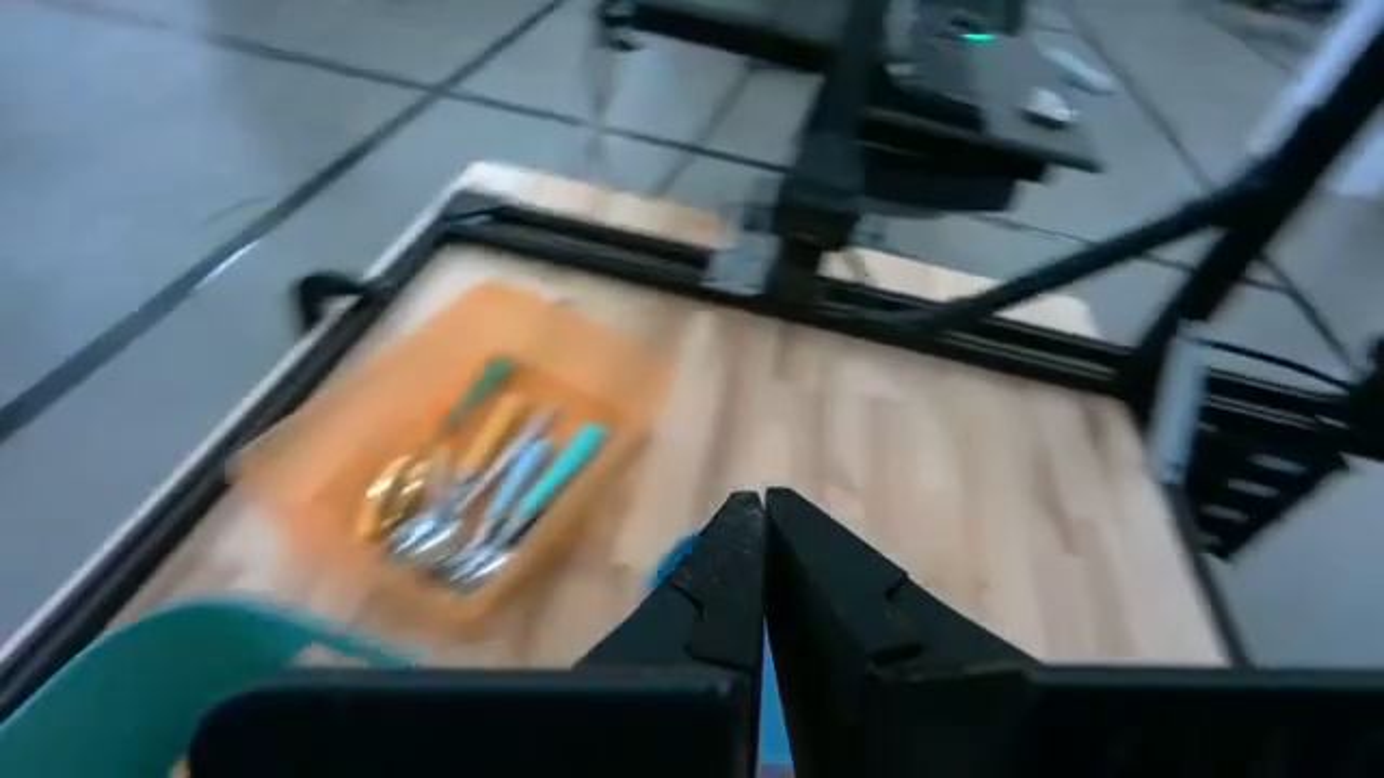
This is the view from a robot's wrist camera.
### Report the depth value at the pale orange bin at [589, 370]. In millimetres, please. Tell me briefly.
It's 623 mm away.

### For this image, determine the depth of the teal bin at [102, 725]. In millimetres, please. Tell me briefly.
Somewhere near 293 mm.

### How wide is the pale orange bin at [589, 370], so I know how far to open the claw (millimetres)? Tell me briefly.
Roughly 290 mm.

